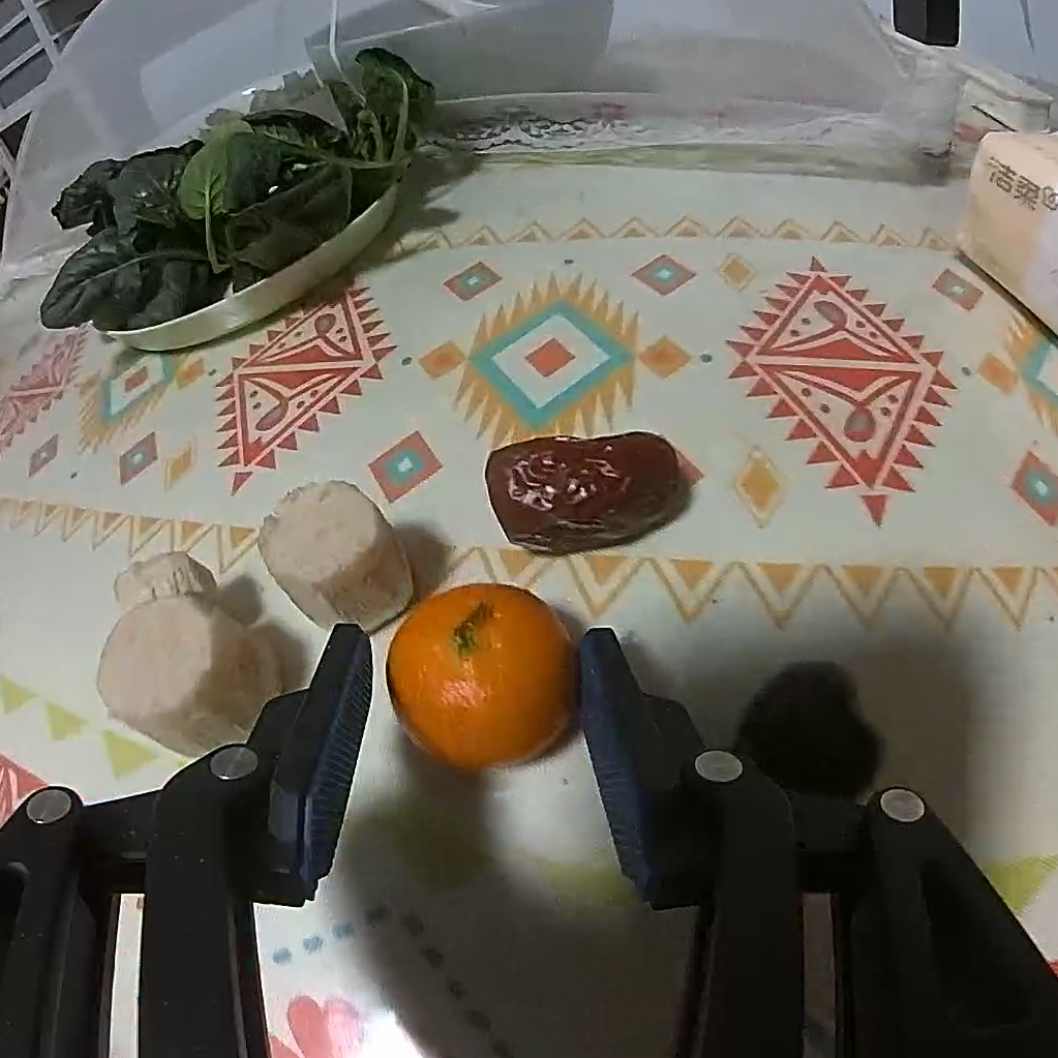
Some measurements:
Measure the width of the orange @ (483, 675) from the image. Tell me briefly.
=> Looks like 3.5 centimeters.
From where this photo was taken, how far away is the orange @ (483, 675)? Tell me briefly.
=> 10.5 centimeters from the camera.
